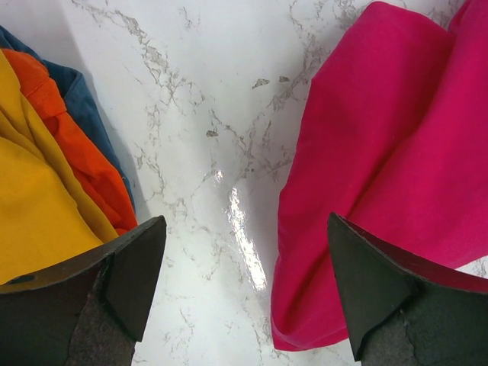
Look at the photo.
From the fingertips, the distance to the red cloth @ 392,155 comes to 4 in.
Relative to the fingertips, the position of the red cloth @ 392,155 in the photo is higher.
